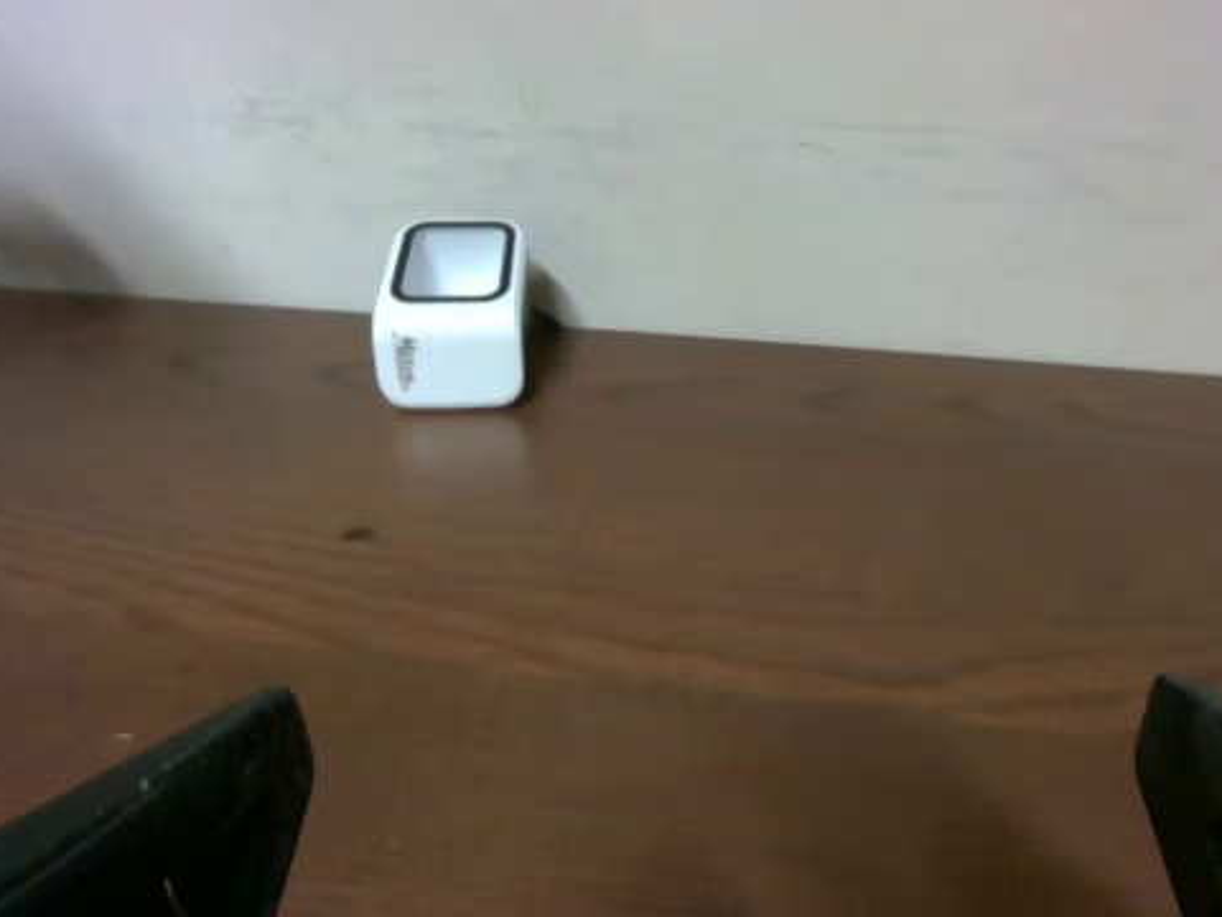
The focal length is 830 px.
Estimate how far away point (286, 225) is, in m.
0.612
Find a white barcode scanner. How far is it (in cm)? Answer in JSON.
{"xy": [449, 314], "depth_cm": 47.7}
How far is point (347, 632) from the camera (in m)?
0.340
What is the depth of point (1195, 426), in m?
0.510
